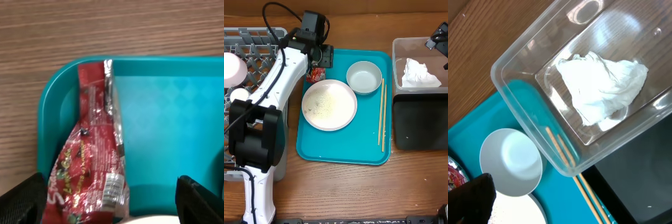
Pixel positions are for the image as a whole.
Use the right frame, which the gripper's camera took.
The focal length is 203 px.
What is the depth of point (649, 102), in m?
0.323
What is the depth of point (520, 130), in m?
0.378
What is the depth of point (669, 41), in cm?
30.6
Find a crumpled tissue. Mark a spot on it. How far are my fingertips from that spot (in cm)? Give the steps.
Where the fingertips would meet: at (589, 185), depth ≈ 9.5 cm
Crumpled tissue: at (601, 87), depth ≈ 30.8 cm
Ahead = object depth - fingertip depth = 30.8 - 9.5 = 21.3 cm
Right of the fingertips ≈ 1.8 cm
Down from the fingertips ≈ -7.1 cm
Total distance = √(ahead² + right² + down²) = √(21.3² + 1.8² + (-7.1)²) = 22.5 cm
